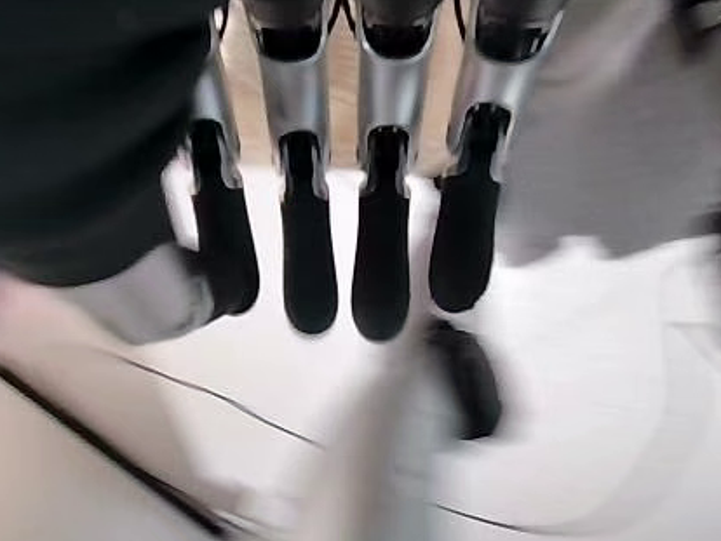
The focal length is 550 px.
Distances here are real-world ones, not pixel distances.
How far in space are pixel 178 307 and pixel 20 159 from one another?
5.0 cm

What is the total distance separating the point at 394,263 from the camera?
147mm

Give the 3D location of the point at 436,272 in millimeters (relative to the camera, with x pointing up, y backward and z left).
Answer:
(-1, -148, -20)

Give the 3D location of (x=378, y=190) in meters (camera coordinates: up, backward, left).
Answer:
(0.021, -0.144, -0.005)

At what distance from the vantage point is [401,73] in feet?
0.427

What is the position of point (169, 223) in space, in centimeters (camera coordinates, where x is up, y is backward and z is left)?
(0.9, -9.9, 3.5)

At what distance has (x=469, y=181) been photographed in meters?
0.134

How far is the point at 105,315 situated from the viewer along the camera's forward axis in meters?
0.108

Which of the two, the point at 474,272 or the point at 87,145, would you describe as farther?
the point at 474,272

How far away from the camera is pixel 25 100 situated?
0.216ft

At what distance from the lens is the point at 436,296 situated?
0.453ft

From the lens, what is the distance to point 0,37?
0.182ft

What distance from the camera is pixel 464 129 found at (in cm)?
13.0

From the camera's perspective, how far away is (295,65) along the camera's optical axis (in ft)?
0.403

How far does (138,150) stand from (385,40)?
0.067m

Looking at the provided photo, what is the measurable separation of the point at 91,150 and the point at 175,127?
0.039 feet

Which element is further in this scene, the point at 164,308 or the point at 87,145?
the point at 164,308

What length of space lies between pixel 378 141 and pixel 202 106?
0.047 meters
